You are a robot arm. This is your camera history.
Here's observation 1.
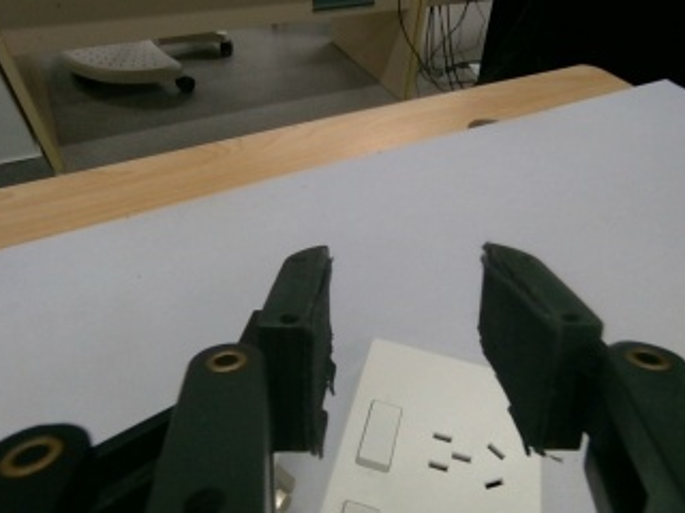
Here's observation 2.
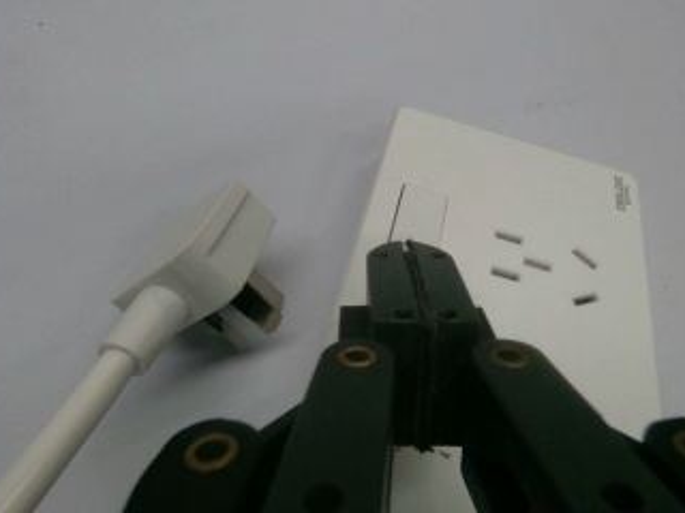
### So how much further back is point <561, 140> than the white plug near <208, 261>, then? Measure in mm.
by 90 millimetres

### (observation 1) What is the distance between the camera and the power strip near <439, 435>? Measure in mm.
About 199 millimetres from the camera.

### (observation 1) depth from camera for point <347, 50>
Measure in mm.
It's 1939 millimetres away.

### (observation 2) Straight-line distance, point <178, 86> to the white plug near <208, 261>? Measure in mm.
It's about 107 millimetres.

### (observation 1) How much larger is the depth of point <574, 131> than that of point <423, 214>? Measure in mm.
Depth difference is 100 millimetres.

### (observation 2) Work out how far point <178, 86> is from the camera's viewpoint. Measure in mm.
179 millimetres or so.

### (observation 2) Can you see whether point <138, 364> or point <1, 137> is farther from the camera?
Point <1, 137> lies farther out.

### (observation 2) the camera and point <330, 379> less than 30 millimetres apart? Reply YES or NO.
NO.

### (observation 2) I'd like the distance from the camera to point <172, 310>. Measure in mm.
102 millimetres, roughly.

